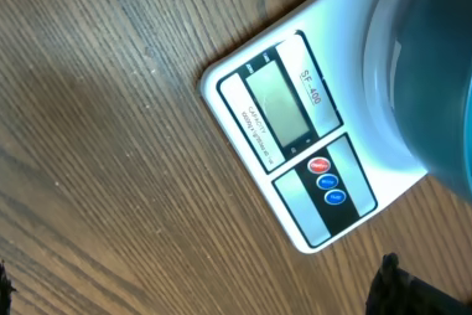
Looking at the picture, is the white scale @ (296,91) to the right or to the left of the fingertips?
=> right
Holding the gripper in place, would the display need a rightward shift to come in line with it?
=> no
